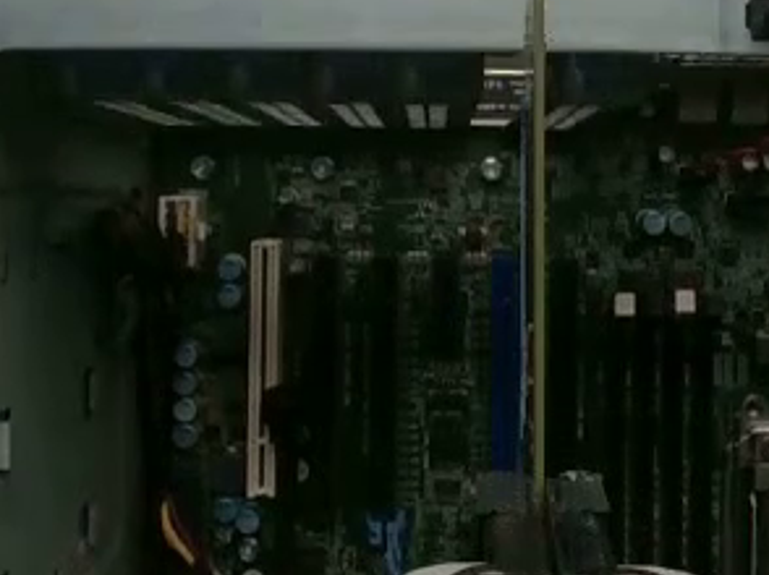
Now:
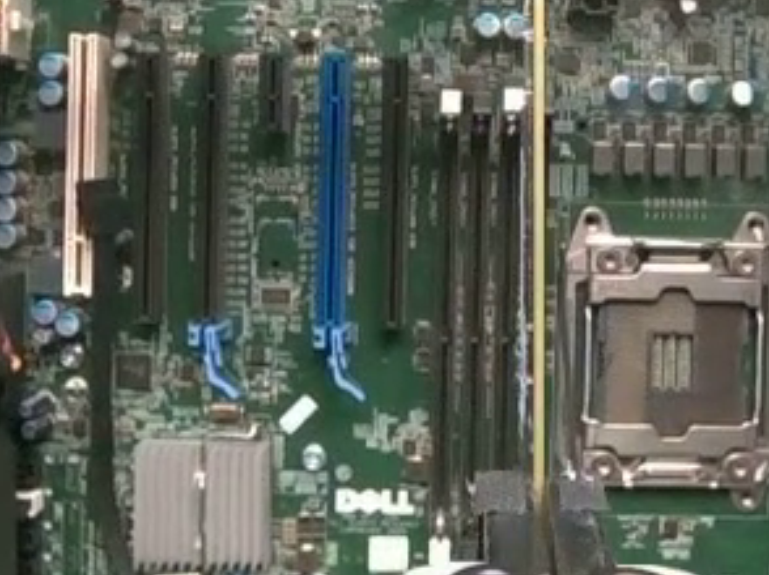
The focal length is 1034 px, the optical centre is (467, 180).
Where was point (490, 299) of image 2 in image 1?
[656, 485]
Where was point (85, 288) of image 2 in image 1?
[268, 489]
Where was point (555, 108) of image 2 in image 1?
[716, 299]
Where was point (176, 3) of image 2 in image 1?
[347, 203]
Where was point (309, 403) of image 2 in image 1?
out of view
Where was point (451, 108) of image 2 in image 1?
[625, 311]
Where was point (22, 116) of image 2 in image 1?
[198, 317]
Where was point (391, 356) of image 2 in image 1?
hidden
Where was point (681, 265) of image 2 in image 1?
out of view
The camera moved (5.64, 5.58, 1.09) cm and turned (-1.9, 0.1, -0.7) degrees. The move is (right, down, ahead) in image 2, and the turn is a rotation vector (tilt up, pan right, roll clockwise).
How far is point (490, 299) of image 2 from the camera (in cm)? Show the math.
Match in image 1: (656, 485)
Lens distortion: small
Corrected for the turn = (656, 485) rotated by (1.9, -0.1, 0.7) degrees = (649, 450)
Parallax in x = 649 - 490 = 159 px
Pixels from centre = 649 - 467 = 182 px
Depth = (focal length · move right - pixels from centre · move ahead) / parallax = (1034 · 5.64 - 182 · 1.09) / 159 = (5831.76 - 198.38) / 159 = 5633.38 / 159 = 35.4 cm
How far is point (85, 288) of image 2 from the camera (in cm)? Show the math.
Match in image 1: (268, 489)
Lens distortion: small
Corrected for the turn = (268, 489) rotated by (1.9, -0.1, 0.7) degrees = (264, 450)
Parallax in x = 264 - 85 = 179 px
Pixels from centre = 264 - 467 = -203 px
Depth = (focal length · move right - pixels from centre · move ahead) / parallax = (1034 · 5.64 - (-203) · 1.09) / 179 = (5831.76 - (-221.27)) / 179 = 6053.03 / 179 = 33.8 cm
